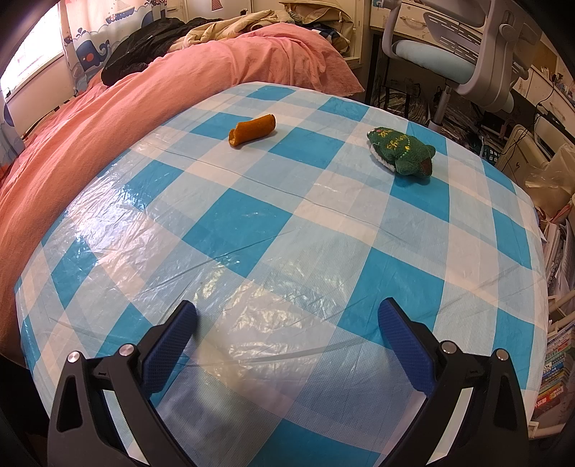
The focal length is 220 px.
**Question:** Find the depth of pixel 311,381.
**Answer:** 91mm

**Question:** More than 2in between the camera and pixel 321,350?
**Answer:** yes

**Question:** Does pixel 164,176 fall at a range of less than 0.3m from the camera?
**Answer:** yes

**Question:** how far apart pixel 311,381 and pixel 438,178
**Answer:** 204mm

